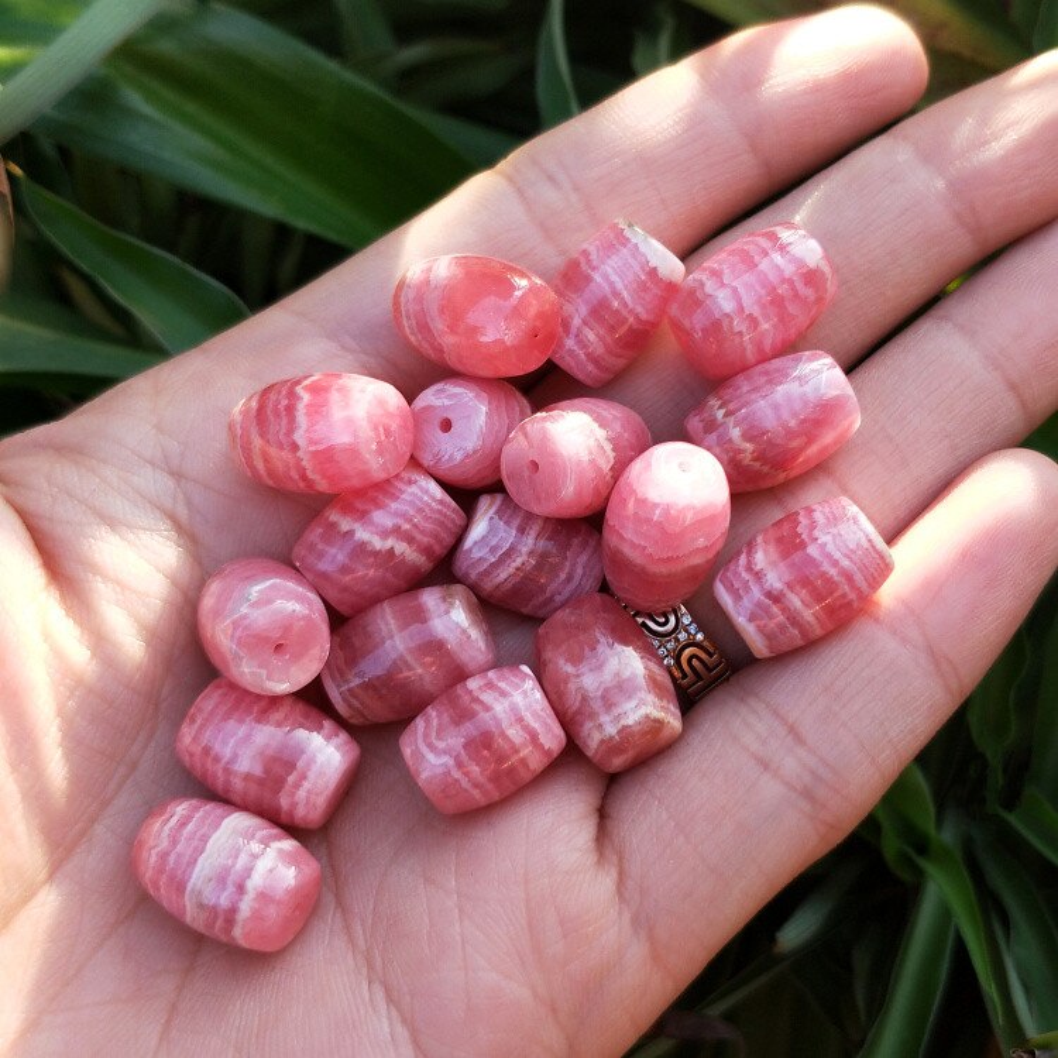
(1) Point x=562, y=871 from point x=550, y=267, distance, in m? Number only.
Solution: 0.074
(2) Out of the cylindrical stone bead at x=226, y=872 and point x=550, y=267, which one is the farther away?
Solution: point x=550, y=267
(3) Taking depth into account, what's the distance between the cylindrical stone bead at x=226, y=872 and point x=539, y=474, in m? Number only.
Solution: 0.052
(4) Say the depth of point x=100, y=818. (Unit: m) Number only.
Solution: 0.205
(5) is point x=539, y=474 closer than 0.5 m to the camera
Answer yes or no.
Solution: yes
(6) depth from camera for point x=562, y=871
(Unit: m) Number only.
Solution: 0.197
